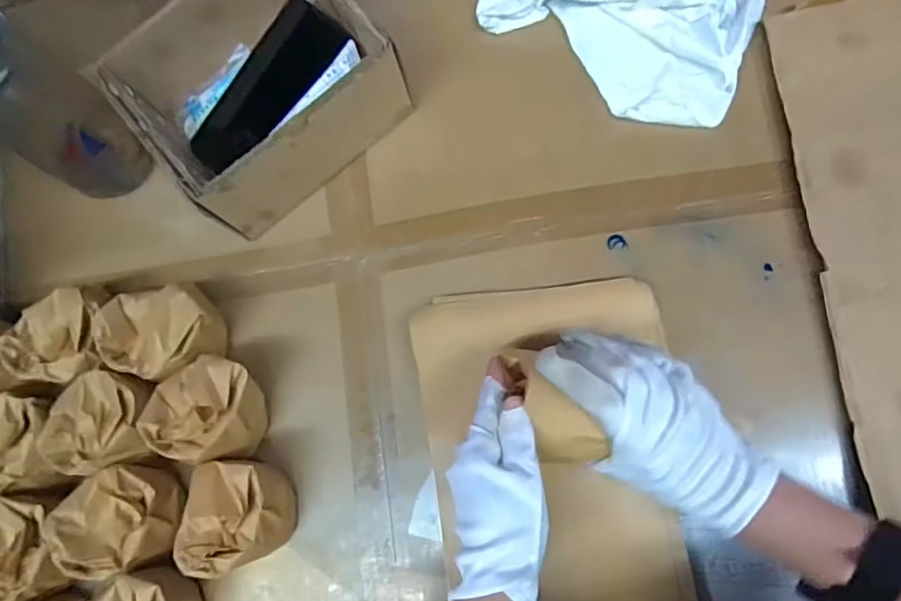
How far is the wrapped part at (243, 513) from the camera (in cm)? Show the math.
Edge pixels: (180, 520), (297, 520)
Physical span ≈ 9.3 cm
Apparent span = 297 - 180 = 117 px
Focal length ≈ 560 px
Depth = focal length · physical span / apparent span = 560 · 9.3 / 117 = 44.5 cm
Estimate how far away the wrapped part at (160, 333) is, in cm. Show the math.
Edge pixels: (91, 334), (229, 334)
Physical span ≈ 11.5 cm
Apparent span = 229 - 91 = 138 px
Depth = focal length · physical span / apparent span = 560 · 11.5 / 138 = 46.7 cm
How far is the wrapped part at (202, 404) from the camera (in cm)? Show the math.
Edge pixels: (136, 422), (269, 422)
Physical span ≈ 10.8 cm
Apparent span = 269 - 136 = 133 px
Depth = focal length · physical span / apparent span = 560 · 10.8 / 133 = 45.5 cm
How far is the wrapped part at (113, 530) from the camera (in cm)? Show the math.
Edge pixels: (44, 523), (180, 523)
Physical span ≈ 11.1 cm
Apparent span = 180 - 44 = 136 px
Depth = focal length · physical span / apparent span = 560 · 11.1 / 136 = 45.7 cm
